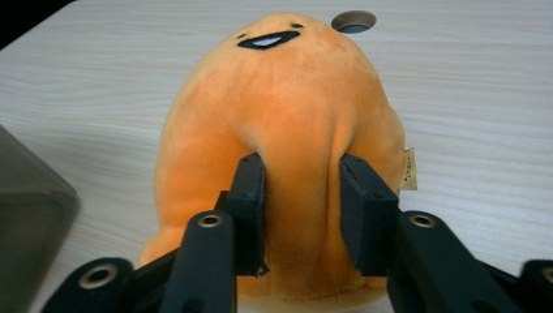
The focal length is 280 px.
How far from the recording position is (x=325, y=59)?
0.326 ft

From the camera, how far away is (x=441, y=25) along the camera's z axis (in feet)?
0.944

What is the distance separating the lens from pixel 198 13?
408 mm

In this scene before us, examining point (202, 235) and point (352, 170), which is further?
point (352, 170)

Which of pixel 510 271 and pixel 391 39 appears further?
pixel 391 39

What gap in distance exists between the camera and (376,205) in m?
0.072

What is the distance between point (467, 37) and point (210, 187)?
0.291 metres

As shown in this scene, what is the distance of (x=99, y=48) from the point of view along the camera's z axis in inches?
15.61

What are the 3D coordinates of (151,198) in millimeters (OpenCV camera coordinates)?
(-97, 33, 221)

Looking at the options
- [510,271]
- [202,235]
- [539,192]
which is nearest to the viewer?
[202,235]

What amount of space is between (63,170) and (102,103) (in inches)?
3.54

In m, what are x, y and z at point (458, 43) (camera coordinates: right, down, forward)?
(0.173, -0.107, 0.267)

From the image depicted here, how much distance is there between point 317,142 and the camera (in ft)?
0.301

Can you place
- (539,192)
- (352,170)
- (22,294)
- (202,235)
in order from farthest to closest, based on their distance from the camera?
(22,294), (539,192), (352,170), (202,235)

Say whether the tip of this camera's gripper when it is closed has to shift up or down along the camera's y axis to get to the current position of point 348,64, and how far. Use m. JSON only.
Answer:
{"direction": "up", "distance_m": 0.040}

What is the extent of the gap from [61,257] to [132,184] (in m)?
0.069

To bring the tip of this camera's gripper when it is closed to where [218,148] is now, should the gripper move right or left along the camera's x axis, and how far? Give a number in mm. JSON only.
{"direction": "left", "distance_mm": 30}

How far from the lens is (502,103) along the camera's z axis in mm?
216

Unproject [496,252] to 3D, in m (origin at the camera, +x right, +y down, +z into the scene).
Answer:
(0.122, 0.053, 0.156)

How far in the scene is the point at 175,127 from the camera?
11.2cm

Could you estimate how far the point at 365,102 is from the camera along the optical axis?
10.5 centimetres

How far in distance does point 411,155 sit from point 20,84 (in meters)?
0.483

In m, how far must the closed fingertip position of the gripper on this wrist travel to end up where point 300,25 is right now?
0.060

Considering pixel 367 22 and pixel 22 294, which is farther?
pixel 367 22

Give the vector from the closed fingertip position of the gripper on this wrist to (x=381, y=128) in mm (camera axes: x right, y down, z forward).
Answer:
(34, -18, 4)

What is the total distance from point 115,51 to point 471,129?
1.385 feet

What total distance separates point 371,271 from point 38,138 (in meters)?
0.355
